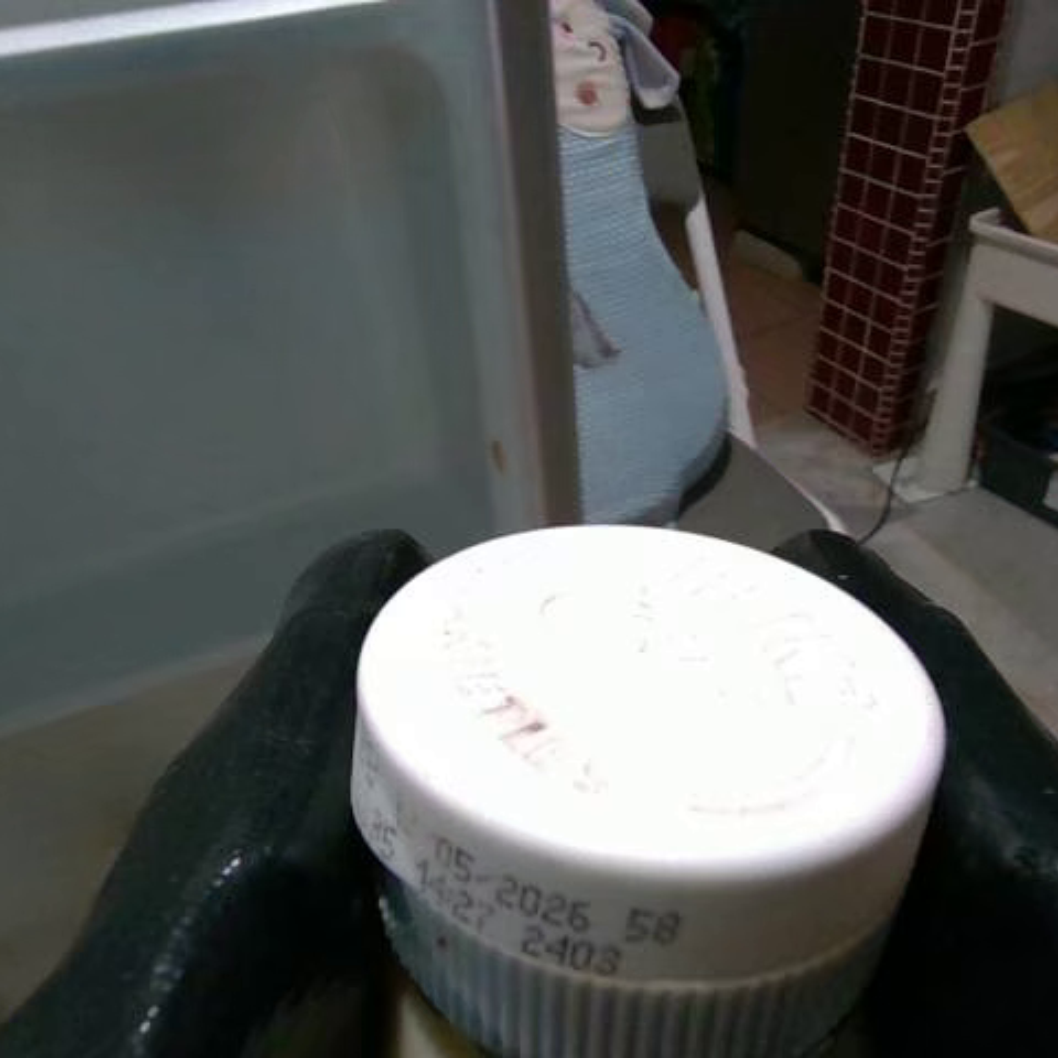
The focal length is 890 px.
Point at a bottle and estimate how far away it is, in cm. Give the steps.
Position in the image: (649, 761)
Edges: (351, 792), (935, 792)
Apparent span = 935 − 351 = 584 px
Real span ≈ 3.8 cm
Distance from the camera = focal length × real span ÷ apparent span = 890 × 3.8 ÷ 584 = 5.8 cm
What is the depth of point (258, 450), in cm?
35.2
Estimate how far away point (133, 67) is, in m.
0.227
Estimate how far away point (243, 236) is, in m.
0.298
